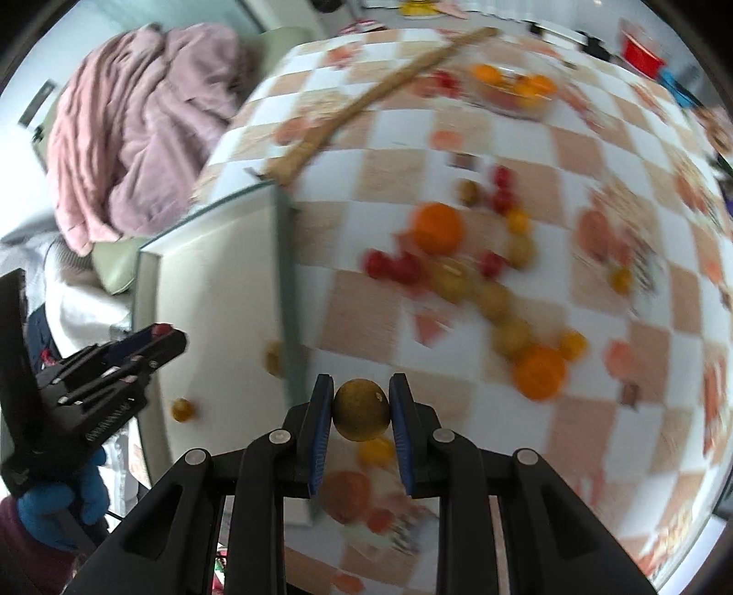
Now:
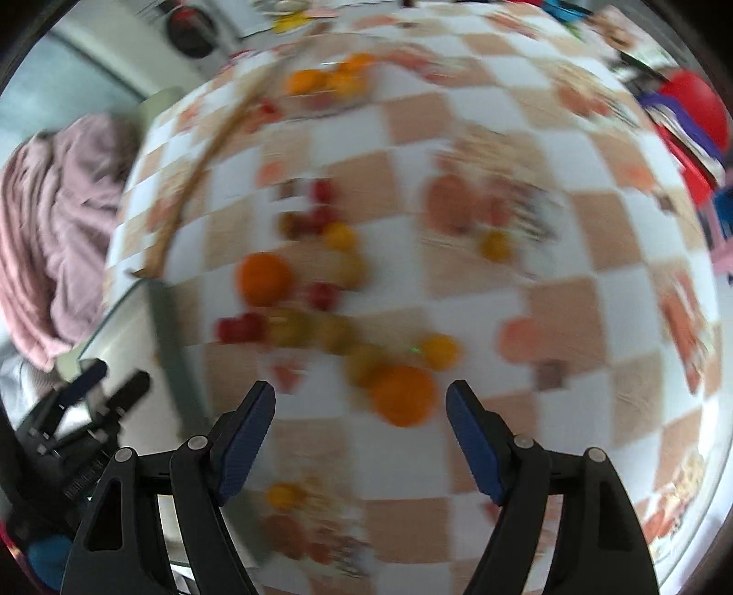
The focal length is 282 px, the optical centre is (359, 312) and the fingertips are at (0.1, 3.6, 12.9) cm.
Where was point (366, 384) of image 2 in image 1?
[515, 354]
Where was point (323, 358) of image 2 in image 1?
[474, 321]
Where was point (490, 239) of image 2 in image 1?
[618, 274]
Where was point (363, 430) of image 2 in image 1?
[487, 398]
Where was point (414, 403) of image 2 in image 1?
[555, 381]
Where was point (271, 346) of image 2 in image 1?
[423, 294]
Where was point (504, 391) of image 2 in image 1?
[600, 396]
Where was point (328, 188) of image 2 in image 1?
[507, 177]
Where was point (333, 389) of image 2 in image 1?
[472, 352]
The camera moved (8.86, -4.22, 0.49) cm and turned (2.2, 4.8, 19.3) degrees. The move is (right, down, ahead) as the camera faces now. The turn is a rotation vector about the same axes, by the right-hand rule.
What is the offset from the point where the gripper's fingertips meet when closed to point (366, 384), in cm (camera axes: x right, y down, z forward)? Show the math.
In image 1: (515, 354)
Lens distortion: too large to triangulate
Depth ~ 16.5 cm
Right of the camera = (x - centre x) * depth / focal length = (366 - 359) * 16.5 / 282 = 0.4 cm
Down from the camera = (y - centre y) * depth / focal length = (384 - 312) * 16.5 / 282 = 4.2 cm
Offset = (right, down, depth) - fingertips = (0.4, 4.2, 16.5) - (0.1, 3.6, 12.9) = (0.3, 0.6, 3.6) cm
Would closing now pinch that exact spot? no
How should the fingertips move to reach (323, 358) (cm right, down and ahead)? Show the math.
In image 1: (474, 321)
Lens distortion: small
Corrected for the turn = (474, 321) rotated by (-2.2, -4.8, -19.3) degrees = (446, 298)
Shift in x = 446 - 323 = 123 px
Pixels from centre = 446 - 359 = 87 px
Depth = (focal length * move right - pixels from centre * move ahead) / shift = (282 * 8.86 - 87 * 0.49) / 123 = (2498.52 - 42.63) / 123 = 2455.89 / 123 = 20.0 cm
Right of the camera = (x - centre x) * depth / focal length = (323 - 359) * 20.0 / 282 = -2.6 cm
Down from the camera = (y - centre y) * depth / focal length = (358 - 312) * 20.0 / 282 = 3.3 cm
Offset = (right, down, depth) - fingertips = (-2.6, 3.3, 20.0) - (0.1, 3.6, 12.9) = (-2.7, -0.3, 7.1) cm
Would closing now pinch that exact spot? no
